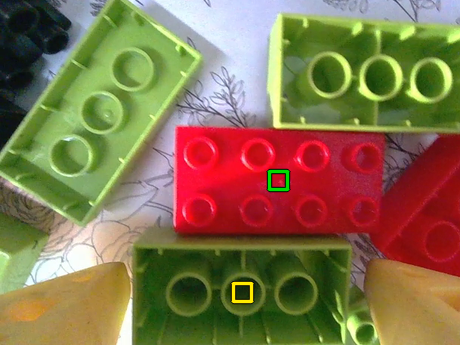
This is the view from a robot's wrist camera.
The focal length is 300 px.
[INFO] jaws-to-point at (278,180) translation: 0.009 m right, 0.031 m up and 0.006 m forward.
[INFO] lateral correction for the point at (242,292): 0.002 m left.
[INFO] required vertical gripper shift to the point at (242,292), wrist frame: 0.004 m down.
